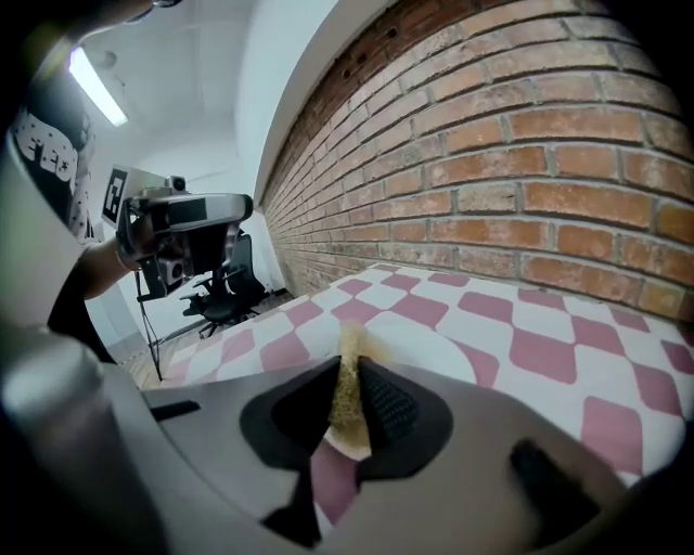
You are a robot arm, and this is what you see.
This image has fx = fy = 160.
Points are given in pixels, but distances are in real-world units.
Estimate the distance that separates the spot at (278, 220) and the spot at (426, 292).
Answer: ~1638 millimetres
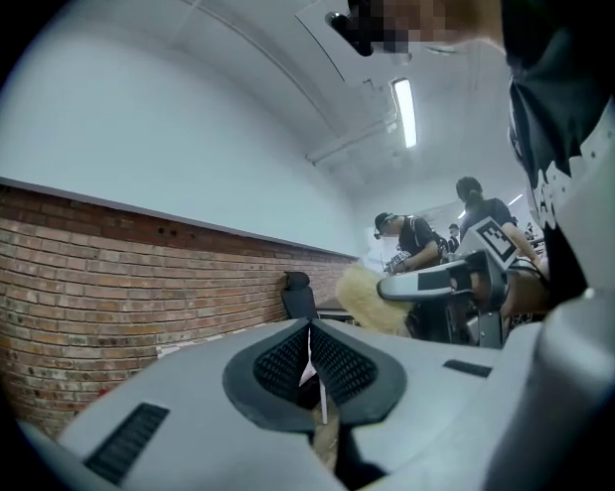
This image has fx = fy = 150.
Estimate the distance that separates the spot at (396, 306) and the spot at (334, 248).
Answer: ~2041 millimetres
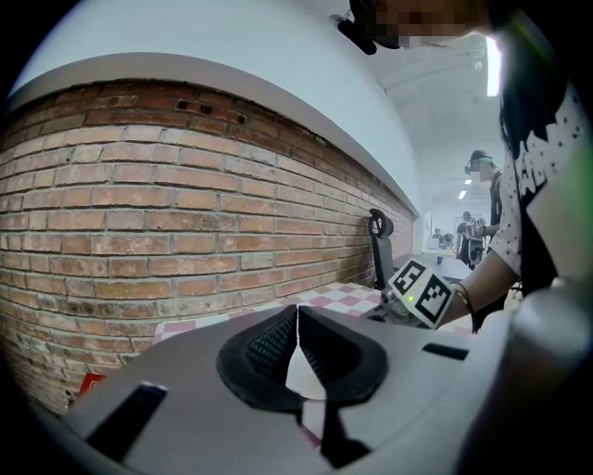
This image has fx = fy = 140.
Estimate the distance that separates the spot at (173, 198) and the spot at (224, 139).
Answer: ~231 millimetres
